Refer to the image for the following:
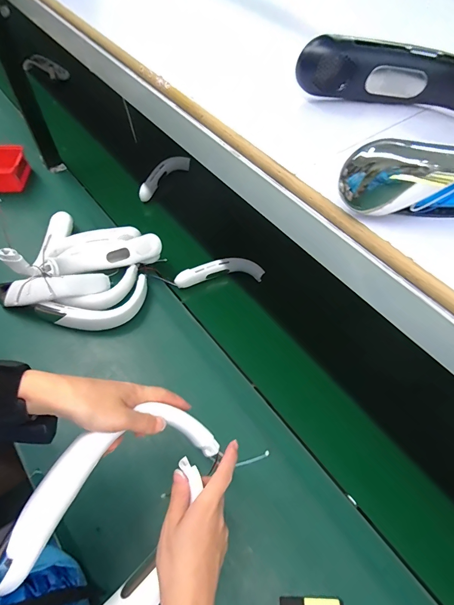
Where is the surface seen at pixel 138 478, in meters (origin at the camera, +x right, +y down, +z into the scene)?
(-0.148, 0.294, 0.551)

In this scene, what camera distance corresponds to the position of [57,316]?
675 mm

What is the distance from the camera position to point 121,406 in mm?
325

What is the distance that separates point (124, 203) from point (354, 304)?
2.300 ft

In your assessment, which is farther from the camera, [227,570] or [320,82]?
[227,570]

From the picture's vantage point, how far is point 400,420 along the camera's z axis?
0.747 m

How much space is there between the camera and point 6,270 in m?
0.681

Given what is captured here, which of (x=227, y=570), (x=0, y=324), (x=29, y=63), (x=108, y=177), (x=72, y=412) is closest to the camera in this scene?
(x=72, y=412)

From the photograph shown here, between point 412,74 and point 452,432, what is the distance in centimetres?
66.3

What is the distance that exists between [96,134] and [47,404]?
62.33 inches

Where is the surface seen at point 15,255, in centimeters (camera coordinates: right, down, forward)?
(-41.0, -9.1, 64.0)

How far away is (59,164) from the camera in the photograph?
39.16 inches

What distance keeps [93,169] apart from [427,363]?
1014mm

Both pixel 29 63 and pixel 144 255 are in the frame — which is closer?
pixel 144 255

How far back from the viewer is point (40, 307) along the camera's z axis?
0.672 m

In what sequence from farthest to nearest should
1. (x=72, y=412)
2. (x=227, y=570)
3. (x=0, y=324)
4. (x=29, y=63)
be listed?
(x=29, y=63), (x=0, y=324), (x=227, y=570), (x=72, y=412)

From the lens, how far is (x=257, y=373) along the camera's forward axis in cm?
88.3

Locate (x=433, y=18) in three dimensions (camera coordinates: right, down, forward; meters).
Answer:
(0.363, -0.499, 0.579)

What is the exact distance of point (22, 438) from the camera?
32.8cm

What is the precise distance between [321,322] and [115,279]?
20.62 inches

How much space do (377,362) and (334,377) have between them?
0.363 feet

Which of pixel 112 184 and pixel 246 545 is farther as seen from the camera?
pixel 112 184

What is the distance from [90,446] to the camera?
316 mm
